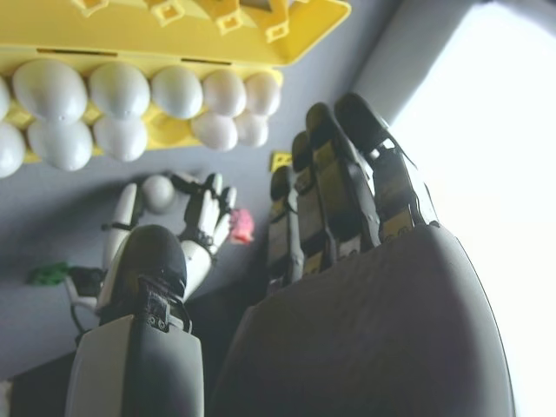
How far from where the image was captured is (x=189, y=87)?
0.226 meters

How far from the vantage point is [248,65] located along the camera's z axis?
261mm

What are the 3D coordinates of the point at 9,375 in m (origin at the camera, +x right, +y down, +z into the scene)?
(-0.554, 0.310, 0.527)

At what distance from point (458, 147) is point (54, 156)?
16.36 inches

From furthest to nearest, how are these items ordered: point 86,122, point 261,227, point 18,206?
point 261,227
point 18,206
point 86,122

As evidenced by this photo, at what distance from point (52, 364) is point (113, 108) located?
0.654m

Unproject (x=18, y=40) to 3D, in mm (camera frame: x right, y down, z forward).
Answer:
(-158, -101, 155)

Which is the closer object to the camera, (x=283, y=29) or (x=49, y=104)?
(x=49, y=104)

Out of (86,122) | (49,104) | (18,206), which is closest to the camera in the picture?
(49,104)

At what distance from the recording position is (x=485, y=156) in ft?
1.110

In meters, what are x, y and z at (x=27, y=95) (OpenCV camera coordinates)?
(-0.165, -0.075, 0.169)

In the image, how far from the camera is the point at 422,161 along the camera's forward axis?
0.403 metres

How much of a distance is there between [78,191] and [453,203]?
46.8 cm

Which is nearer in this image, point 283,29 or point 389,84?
point 283,29

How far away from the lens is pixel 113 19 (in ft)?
0.613

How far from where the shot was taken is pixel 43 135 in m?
0.196

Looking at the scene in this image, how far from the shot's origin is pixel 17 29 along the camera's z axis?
155 millimetres

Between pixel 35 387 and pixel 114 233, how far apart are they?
1.619 ft

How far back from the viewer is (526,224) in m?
0.339

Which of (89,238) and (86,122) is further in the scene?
(89,238)

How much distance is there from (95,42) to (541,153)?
0.409m

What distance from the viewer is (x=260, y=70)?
0.275 metres

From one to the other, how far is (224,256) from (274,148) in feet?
1.168
